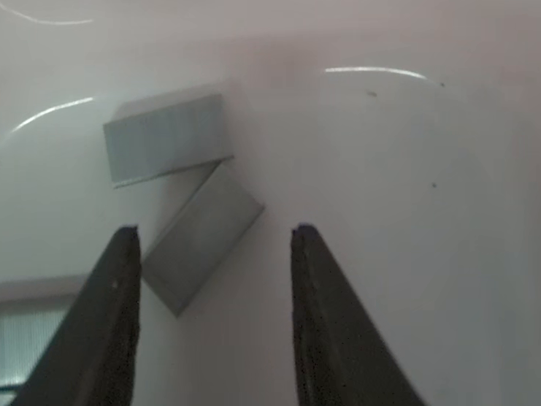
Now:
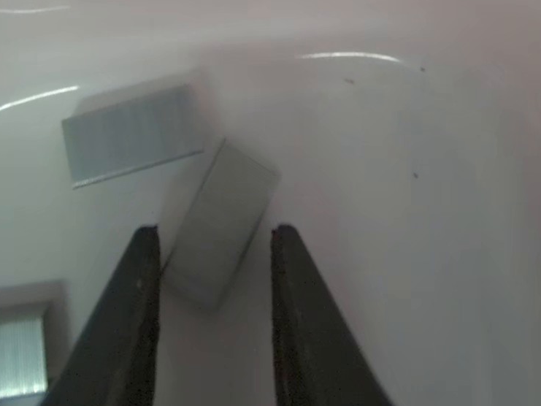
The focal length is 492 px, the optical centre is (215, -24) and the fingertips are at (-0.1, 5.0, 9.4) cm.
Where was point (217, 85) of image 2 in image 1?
[248, 95]
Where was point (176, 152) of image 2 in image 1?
[209, 156]
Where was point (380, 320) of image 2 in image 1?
[395, 316]
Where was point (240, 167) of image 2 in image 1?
[267, 170]
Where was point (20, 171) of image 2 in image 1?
[63, 172]
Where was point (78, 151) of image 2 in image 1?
[118, 154]
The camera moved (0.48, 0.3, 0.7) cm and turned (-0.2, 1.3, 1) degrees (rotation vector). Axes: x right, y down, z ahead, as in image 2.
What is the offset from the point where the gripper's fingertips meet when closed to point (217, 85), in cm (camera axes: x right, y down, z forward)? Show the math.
Match in image 1: (248, 95)
Lens distortion: small
Corrected for the turn = (248, 95) rotated by (0.2, -1.3, -1) degrees = (239, 93)
Parallax in x = 239 - 217 = 22 px
Pixels from centre = 239 - 215 = 24 px
Depth = (focal length * move right - pixels from centre * move ahead) / parallax = (492 * 0.48 - 24 * 0.7) / 22 = (236.16 - 16.8) / 22 = 219.36 / 22 = 10.0 cm
Right of the camera = (x - centre x) * depth / focal length = (217 - 215) * 10.0 / 492 = 0.0 cm
Down from the camera = (y - centre y) * depth / focal length = (85 - (-24)) * 10.0 / 492 = 2.2 cm
Offset = (right, down, depth) - fingertips = (0.0, 2.2, 10.0) - (-0.1, 5.0, 9.4) = (0.1, -2.8, 0.6) cm
Is that point where the fingertips would close? no
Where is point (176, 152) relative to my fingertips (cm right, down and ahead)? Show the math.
Match in image 1: (209, 156)
Lens distortion: small
Corrected for the turn = (209, 156) rotated by (0.2, -1.3, -1) degrees = (201, 154)
Parallax in x = 201 - 176 = 25 px
Pixels from centre = 201 - 215 = -14 px
Depth = (focal length * move right - pixels from centre * move ahead) / parallax = (492 * 0.48 - (-14) * 0.7) / 25 = (236.16 - (-9.8)) / 25 = 245.96 / 25 = 9.8 cm
Right of the camera ~ -0.8 cm
Down from the camera ~ 3.3 cm
Offset = (right, down, depth) - fingertips = (-0.8, 3.3, 9.8) - (-0.1, 5.0, 9.4) = (-0.7, -1.7, 0.4) cm
Is that point where the fingertips would close? maybe
